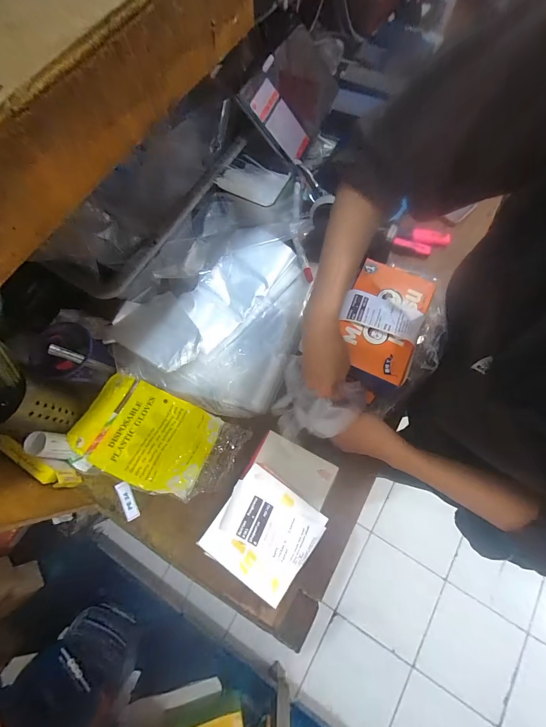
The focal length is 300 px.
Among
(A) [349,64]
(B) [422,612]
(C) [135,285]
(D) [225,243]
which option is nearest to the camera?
(C) [135,285]

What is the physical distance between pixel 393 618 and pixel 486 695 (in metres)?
0.408

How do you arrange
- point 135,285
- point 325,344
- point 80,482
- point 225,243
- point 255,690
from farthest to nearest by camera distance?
point 255,690, point 225,243, point 135,285, point 80,482, point 325,344

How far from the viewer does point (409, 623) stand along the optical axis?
1.074 metres

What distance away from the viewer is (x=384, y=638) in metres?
1.061

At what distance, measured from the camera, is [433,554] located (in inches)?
44.98

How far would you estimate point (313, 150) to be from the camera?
0.679 meters

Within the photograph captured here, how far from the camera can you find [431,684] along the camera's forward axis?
1.063 meters

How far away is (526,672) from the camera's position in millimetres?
1090

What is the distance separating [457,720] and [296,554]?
4.500ft

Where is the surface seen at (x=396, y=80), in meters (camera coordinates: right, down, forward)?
(0.334, -0.765, 0.799)

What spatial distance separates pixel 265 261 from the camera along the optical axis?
554 millimetres

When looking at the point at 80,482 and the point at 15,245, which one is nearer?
the point at 15,245

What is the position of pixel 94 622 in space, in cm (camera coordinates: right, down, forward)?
(-54.4, 79.1, 90.4)

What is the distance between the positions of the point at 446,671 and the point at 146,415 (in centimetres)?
145.9

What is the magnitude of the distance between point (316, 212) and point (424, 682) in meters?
1.585

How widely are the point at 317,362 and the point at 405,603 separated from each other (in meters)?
1.246

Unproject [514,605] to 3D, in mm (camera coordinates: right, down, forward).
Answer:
(874, 874, 1070)

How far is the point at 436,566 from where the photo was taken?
1.131 metres

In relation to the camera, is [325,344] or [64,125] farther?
[325,344]

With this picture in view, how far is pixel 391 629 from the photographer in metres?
1.070

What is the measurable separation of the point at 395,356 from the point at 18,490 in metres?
0.516

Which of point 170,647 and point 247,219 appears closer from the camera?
point 247,219
